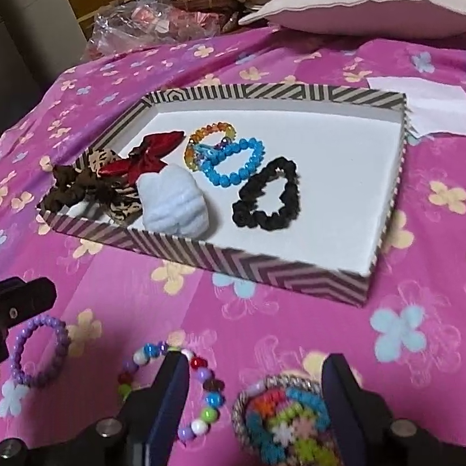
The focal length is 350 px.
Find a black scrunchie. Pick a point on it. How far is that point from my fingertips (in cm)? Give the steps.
Where the fingertips would meet: at (254, 367), depth ≈ 12.9 cm
Black scrunchie: at (246, 215), depth ≈ 26.8 cm
Ahead = object depth - fingertip depth = 26.8 - 12.9 = 13.9 cm
Right of the fingertips ≈ -0.5 cm
Down from the fingertips ≈ -8.0 cm
Straight-line distance = √(ahead² + right² + down²) = √(13.9² + (-0.5)² + (-8.0)²) = 16.0 cm
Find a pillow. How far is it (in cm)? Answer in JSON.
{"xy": [379, 5], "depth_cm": 36.6}
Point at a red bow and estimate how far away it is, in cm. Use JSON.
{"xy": [155, 146], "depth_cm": 35.7}
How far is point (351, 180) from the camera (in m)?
0.278
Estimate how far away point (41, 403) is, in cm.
21.7
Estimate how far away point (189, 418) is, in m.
0.193
